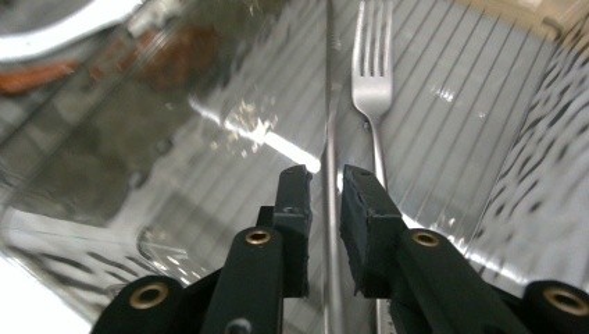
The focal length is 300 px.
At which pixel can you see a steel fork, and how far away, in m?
[374, 77], 0.187 m

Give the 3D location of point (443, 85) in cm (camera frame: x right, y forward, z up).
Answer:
(9.2, 18.4, 5.0)

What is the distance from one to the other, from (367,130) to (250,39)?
9.8cm

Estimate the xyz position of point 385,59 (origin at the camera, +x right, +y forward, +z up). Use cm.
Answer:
(5.9, 19.3, 6.9)

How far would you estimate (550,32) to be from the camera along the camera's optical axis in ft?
0.619

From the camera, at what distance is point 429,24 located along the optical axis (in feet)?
0.659

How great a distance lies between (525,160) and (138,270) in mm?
205

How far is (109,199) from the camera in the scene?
6.85 inches

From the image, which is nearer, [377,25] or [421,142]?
[421,142]

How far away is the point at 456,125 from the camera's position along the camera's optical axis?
0.573ft

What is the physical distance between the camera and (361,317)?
13.5cm

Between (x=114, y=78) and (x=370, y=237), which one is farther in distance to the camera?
(x=114, y=78)

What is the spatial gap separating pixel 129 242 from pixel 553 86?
0.806ft

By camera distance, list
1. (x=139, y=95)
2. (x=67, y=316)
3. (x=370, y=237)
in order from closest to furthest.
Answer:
1. (x=370, y=237)
2. (x=67, y=316)
3. (x=139, y=95)

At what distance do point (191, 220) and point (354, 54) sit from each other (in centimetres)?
14.2

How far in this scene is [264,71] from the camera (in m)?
0.195

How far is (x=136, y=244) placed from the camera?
16.6 cm

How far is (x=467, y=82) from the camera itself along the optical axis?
183mm

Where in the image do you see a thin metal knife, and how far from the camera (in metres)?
(329, 105), 0.187 metres
